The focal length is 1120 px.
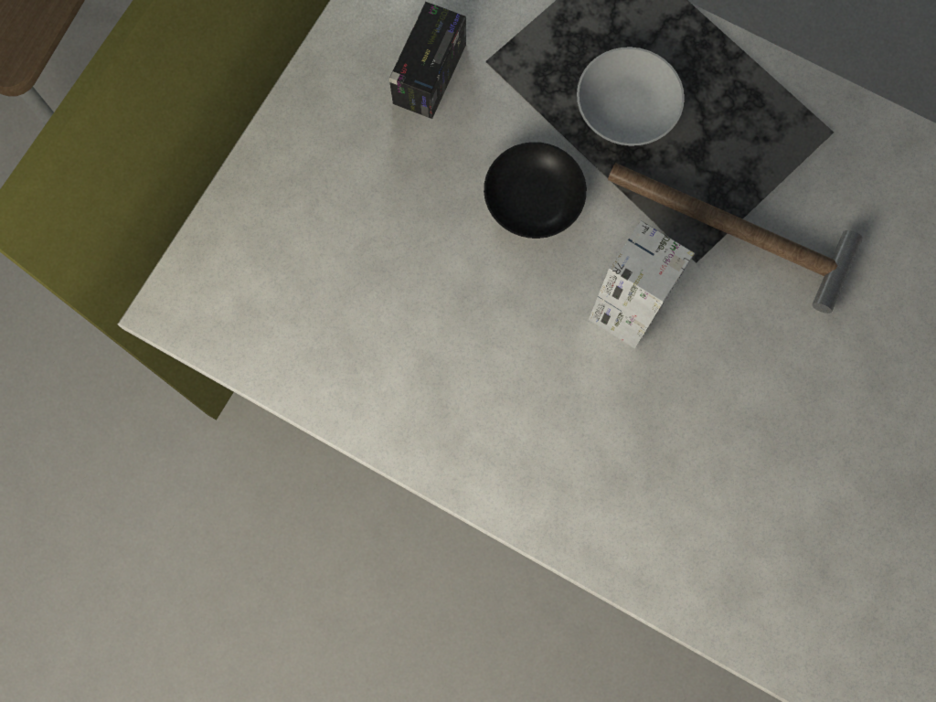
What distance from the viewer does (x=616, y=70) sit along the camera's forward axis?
152.9cm

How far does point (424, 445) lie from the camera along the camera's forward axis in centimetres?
142.0

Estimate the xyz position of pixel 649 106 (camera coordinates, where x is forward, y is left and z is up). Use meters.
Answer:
(1.522, -0.247, 0.333)

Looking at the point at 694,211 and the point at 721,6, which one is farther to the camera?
the point at 721,6

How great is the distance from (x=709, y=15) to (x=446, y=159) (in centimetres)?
42.7

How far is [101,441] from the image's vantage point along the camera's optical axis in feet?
7.368

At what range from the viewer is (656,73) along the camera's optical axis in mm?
1522

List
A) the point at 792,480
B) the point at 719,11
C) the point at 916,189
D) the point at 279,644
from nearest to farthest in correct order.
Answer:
the point at 792,480
the point at 916,189
the point at 279,644
the point at 719,11

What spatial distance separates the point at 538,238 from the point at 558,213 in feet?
0.189

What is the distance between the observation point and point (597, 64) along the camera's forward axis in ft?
4.971

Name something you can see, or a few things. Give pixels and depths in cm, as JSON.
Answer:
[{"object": "bowl", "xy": [630, 96], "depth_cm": 152.6}, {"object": "hammer", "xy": [753, 234], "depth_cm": 145.8}]

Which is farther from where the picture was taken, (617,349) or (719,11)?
(719,11)

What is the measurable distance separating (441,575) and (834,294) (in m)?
1.045

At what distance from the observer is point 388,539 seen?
2199mm

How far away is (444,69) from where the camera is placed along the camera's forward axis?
1.476m

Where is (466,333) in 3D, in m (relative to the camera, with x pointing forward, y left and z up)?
(1.454, 0.002, 0.023)

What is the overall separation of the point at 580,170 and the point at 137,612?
128.9 cm

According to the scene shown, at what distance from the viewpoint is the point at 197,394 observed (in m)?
2.069
